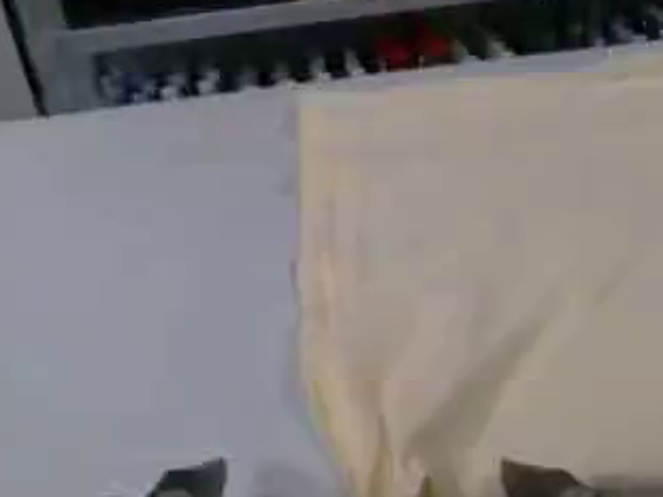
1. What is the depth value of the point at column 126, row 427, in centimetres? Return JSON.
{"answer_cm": 27.1}
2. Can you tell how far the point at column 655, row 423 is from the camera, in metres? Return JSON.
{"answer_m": 0.243}
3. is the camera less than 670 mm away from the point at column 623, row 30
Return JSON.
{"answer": false}
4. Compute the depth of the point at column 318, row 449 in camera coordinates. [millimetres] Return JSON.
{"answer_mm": 251}
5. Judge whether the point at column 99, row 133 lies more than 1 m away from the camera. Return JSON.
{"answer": false}
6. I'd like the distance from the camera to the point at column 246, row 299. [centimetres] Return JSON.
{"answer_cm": 34.3}
